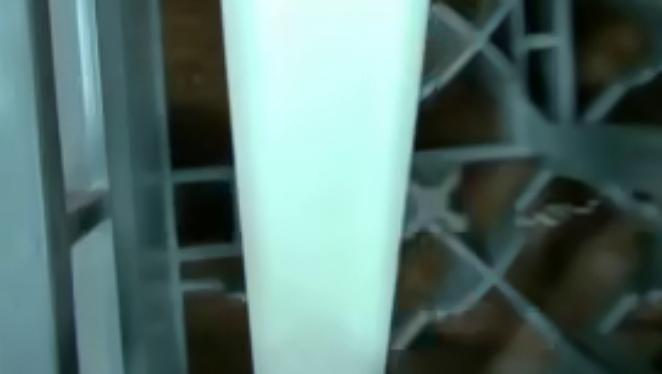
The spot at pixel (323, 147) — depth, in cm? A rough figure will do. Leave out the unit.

9

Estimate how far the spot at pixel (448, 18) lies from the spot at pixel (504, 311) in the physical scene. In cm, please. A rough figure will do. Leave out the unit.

8

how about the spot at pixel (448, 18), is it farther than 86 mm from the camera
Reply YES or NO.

YES

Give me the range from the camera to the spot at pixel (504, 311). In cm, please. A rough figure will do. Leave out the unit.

22

